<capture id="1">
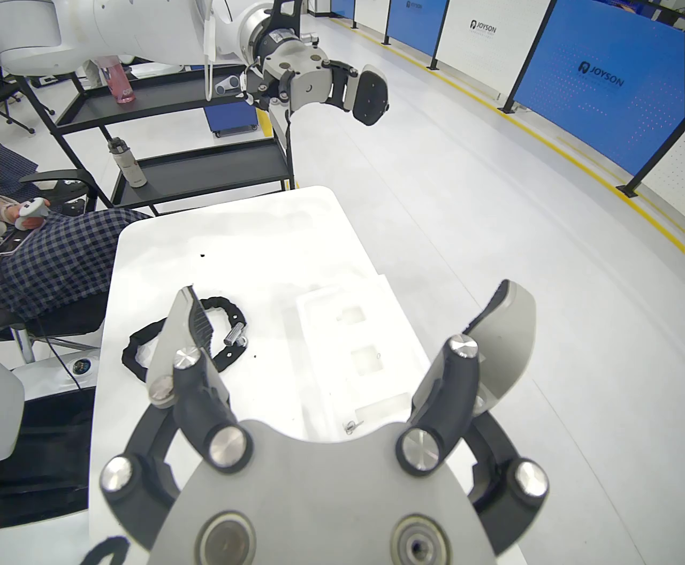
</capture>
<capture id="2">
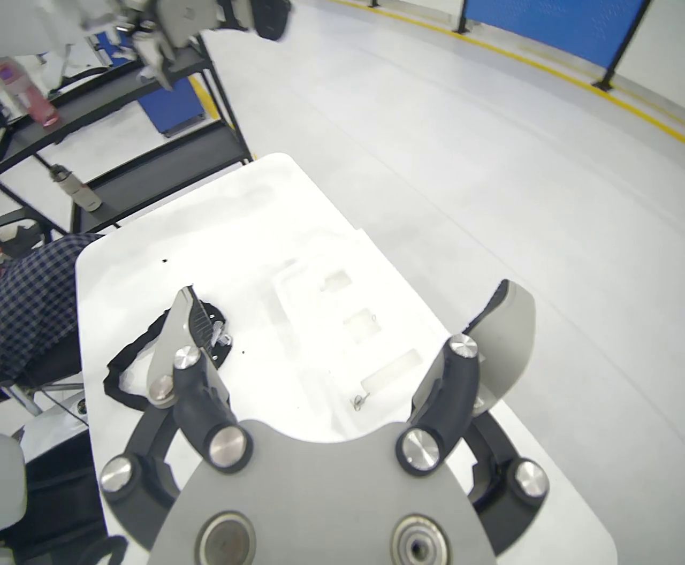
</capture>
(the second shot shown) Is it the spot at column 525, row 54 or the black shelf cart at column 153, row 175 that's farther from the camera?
The spot at column 525, row 54
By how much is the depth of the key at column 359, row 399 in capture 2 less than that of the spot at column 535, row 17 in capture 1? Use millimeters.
1703 mm
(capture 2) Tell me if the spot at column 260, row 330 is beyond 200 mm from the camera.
Yes
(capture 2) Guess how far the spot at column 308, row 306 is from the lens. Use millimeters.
436 mm
